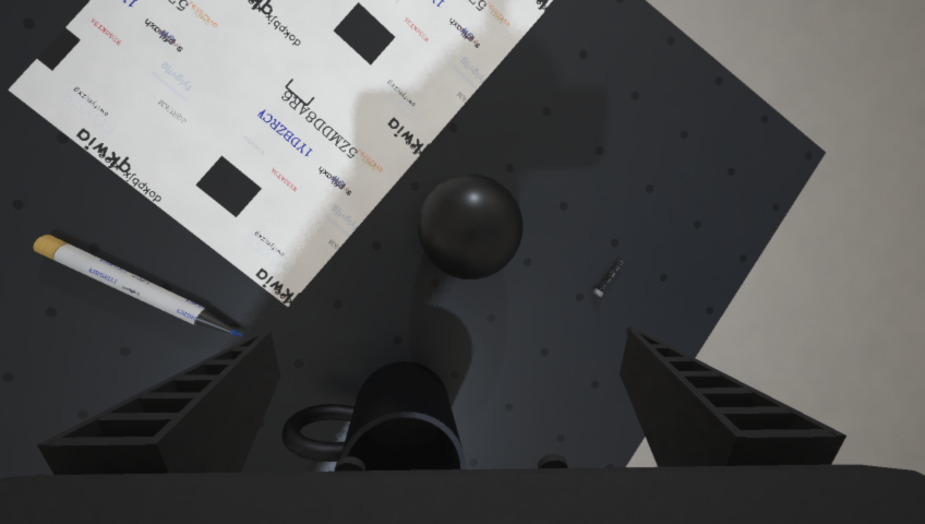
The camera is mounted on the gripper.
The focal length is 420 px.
Q: Tell me whether the hand should shift up or down, as the wrist camera sees it, to point at the mug. Answer in a sentence.
A: In this camera frame, the fingers aim at the mug once they move down.
Q: Compare the bolt and the ball: which is nearer the fingertips? Answer in a sentence.
A: Of the bolt and the ball, the manipulator's fingertips sit nearer to the ball.
Q: The marker closer than 20 inches to the fingertips?
A: Yep.
Q: What is the two-direction offset between the gripper axis and the sheet of paper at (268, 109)? Answer in a sentence.
A: Centering the claw on the sheet of paper means moving it 5 inches left and 2 inches up.
Q: Where does the spot at (605, 243) sit, left or right, with respect to the gripper? Answer in a sentence.
A: To reach the spot at (605, 243), the hand has to go right.
Q: Relative to my fingertips, how far to the side is the mug? Answer in a sentence.
A: For the fingers to line up with the mug, the hand should shift 2 inches left.
Q: if the hand moves 2 inches straight ahead, does it still fall short of the mug
A: Yep.
